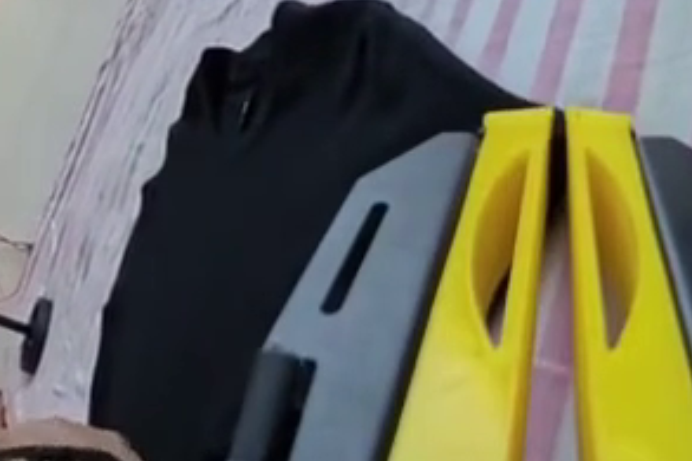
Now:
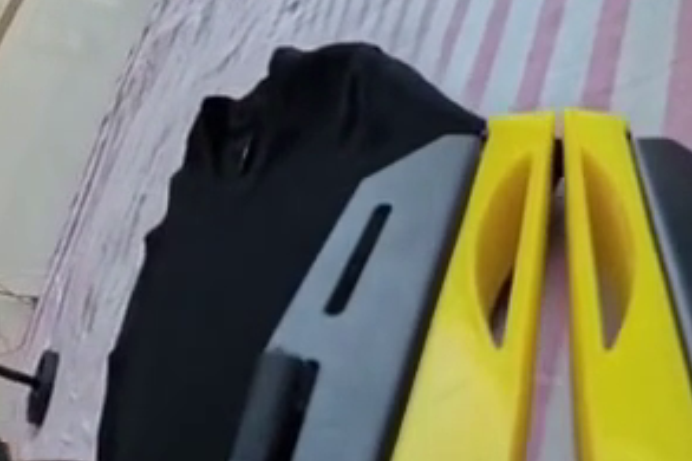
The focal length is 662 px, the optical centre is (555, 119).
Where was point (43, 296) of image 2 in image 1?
[38, 243]
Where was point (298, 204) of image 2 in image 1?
[300, 163]
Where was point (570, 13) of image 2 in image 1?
out of view
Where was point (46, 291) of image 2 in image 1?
[41, 238]
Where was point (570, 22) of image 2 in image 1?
out of view
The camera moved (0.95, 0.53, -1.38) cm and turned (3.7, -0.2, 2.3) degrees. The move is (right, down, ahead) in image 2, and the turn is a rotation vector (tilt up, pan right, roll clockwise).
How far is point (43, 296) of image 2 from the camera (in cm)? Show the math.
In image 1: (38, 243)
Lens distortion: too large to triangulate
Estimated depth ≈ 162.0 cm
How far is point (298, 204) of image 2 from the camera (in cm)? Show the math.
In image 1: (300, 163)
Lens distortion: too large to triangulate
Estimated depth ≈ 42.0 cm
